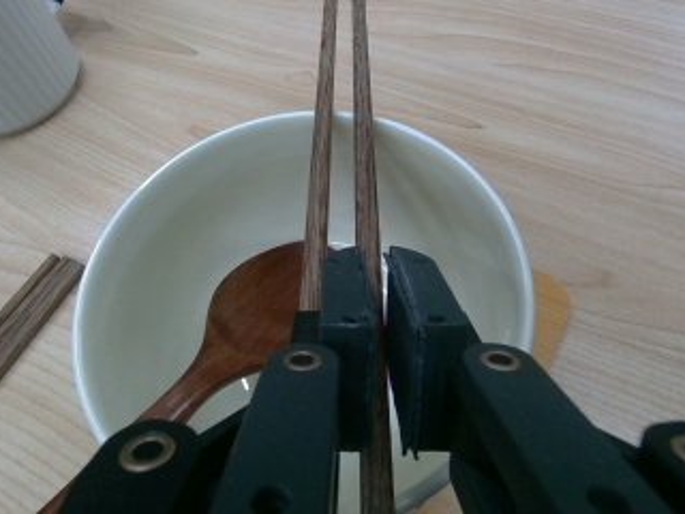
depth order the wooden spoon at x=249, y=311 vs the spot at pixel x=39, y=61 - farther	spot at pixel x=39, y=61
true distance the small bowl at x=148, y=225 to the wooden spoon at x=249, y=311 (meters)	0.042
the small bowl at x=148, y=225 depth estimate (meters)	0.145
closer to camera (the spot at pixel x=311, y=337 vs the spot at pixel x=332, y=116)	spot at pixel x=311, y=337
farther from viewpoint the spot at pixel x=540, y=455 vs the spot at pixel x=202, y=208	spot at pixel x=202, y=208
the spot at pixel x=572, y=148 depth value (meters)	0.221
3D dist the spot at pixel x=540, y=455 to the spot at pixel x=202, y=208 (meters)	0.132
